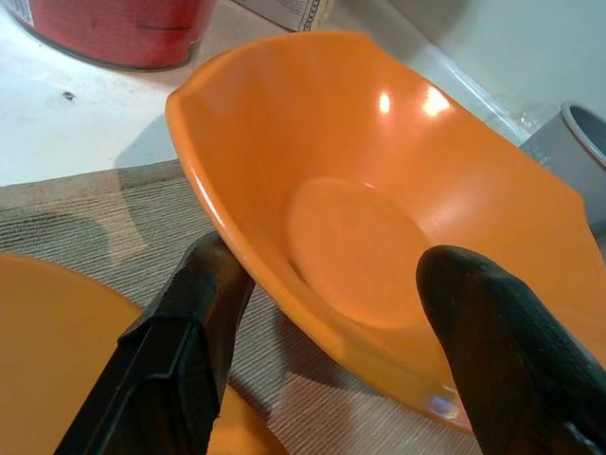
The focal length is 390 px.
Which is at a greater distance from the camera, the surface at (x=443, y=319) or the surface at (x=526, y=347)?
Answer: surface at (x=443, y=319)
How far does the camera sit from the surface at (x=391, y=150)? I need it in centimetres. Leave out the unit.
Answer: 21.6
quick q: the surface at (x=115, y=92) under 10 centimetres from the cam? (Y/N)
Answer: N
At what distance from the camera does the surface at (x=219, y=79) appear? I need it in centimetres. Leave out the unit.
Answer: 12.8
